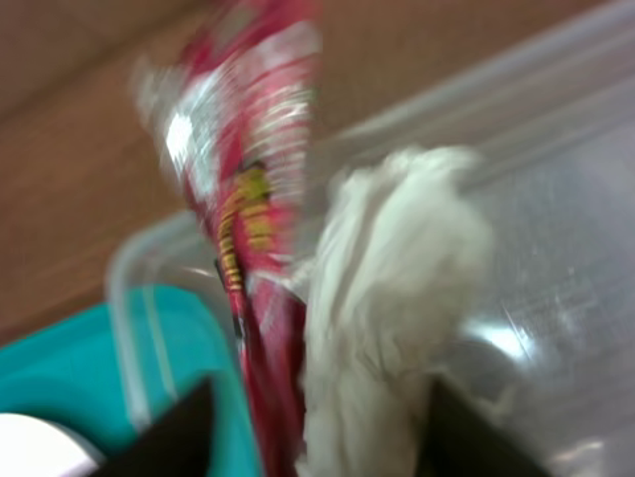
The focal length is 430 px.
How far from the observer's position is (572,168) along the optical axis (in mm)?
216

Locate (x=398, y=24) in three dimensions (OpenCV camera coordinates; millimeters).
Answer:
(50, -130, 259)

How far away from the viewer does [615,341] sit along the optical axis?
19.9 cm

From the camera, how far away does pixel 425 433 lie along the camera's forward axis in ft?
0.264

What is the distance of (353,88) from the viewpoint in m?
0.260

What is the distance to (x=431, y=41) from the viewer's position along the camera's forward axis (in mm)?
251

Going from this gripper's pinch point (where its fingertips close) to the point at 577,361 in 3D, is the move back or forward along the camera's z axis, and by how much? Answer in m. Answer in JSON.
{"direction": "forward", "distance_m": 0.107}

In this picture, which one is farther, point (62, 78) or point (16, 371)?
point (62, 78)

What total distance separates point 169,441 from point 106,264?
25.3 centimetres

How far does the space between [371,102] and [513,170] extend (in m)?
0.090

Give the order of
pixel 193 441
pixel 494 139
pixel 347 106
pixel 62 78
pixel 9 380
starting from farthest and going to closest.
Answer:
pixel 62 78
pixel 9 380
pixel 347 106
pixel 494 139
pixel 193 441

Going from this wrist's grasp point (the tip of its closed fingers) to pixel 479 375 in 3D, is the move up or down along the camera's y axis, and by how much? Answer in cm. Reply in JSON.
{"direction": "down", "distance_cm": 3.4}

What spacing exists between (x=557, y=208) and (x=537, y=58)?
8.4 cm

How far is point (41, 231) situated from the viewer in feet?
0.998

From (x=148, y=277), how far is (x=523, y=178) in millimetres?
225

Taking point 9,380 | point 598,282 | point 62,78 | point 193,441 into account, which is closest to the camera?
point 193,441

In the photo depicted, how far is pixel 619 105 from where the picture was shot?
0.702 ft

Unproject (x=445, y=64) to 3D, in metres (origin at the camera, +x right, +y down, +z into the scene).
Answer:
(0.074, -0.100, 0.246)

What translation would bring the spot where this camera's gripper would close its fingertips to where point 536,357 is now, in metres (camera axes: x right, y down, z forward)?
(0.106, 0.023, 0.112)

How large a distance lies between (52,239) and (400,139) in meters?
0.247

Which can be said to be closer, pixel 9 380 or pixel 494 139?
pixel 494 139

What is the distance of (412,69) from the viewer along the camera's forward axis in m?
0.251

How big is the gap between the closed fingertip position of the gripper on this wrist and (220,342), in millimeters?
167

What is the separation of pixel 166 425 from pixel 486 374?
18.4 cm

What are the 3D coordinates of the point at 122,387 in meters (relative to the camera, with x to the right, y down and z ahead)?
(-0.118, 0.090, 0.259)

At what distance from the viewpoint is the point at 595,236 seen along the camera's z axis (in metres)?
0.208

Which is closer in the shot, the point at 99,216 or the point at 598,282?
the point at 598,282
